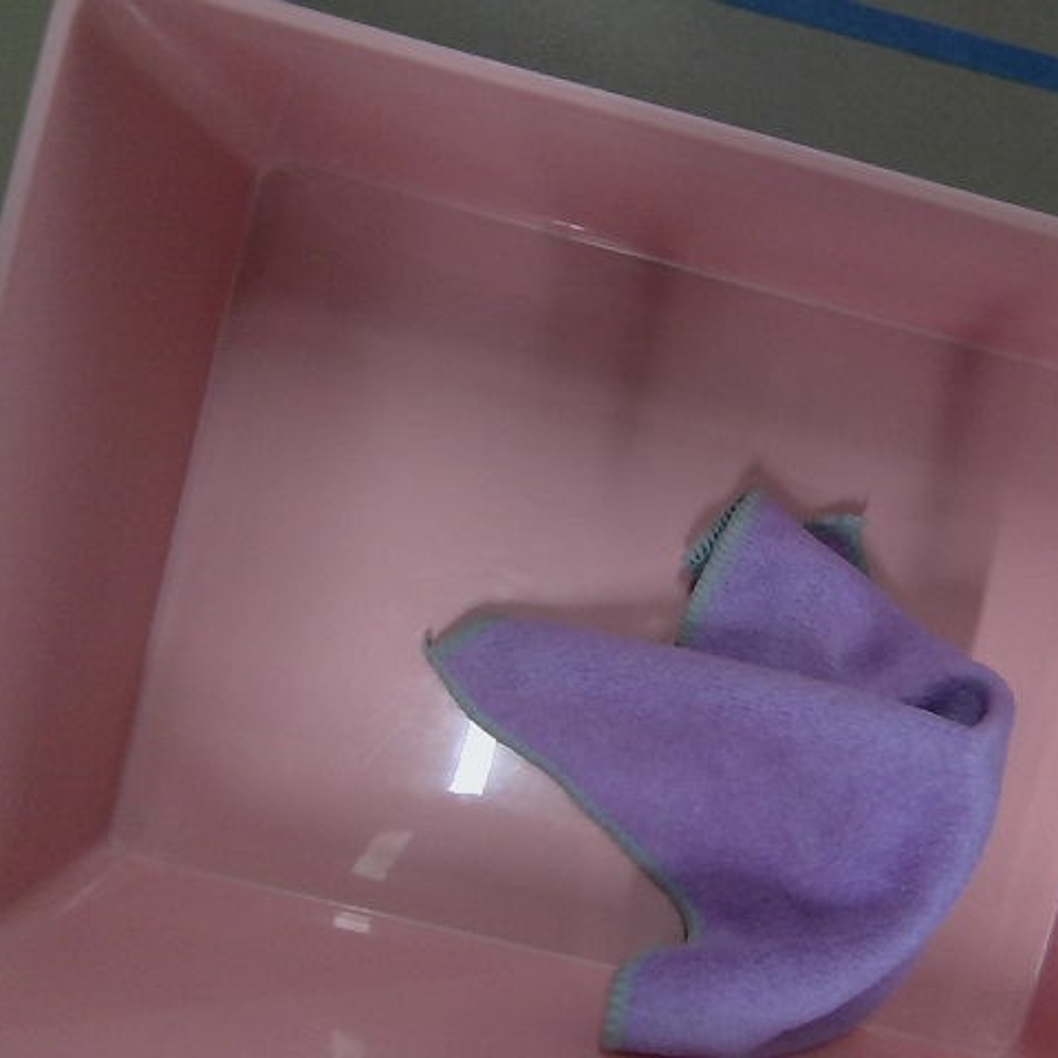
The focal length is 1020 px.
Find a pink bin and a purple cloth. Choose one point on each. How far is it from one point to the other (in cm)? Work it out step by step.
Pink bin: pixel (380, 397), depth ≈ 31.0 cm
Purple cloth: pixel (785, 805), depth ≈ 28.9 cm
Gap in the image plane ≈ 16.8 cm
Depth gap = 31.0 − 28.9 = 2.1 cm
Straight-line distance = √(gap in the image plane² + depth gap²) = √(16.8² + 2.1²) = 16.9 cm
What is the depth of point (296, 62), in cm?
22.8
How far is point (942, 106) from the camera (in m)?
0.312
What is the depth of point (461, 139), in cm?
25.2
